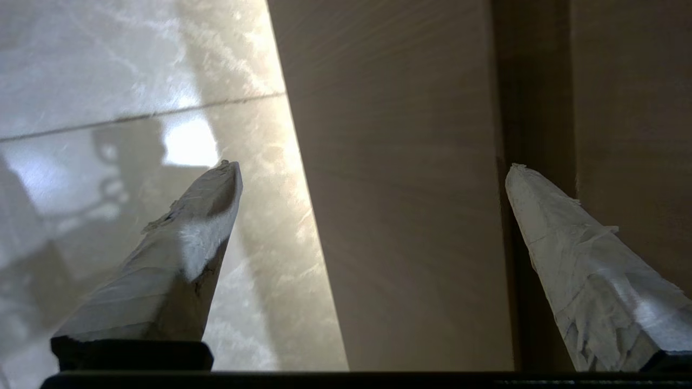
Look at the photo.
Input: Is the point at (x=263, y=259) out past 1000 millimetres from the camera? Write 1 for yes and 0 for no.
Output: 0
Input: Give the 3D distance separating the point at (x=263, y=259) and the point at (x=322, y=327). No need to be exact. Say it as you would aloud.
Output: One hundred seventy-one millimetres.
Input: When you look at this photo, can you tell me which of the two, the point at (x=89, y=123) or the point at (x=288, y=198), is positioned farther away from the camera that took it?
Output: The point at (x=288, y=198).
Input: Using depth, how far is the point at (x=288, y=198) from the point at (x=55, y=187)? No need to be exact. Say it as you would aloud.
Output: Three hundred four millimetres.
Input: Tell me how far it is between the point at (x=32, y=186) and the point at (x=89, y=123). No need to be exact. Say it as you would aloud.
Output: One hundred two millimetres.
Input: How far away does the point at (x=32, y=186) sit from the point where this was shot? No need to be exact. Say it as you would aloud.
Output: Four hundred thirty millimetres.
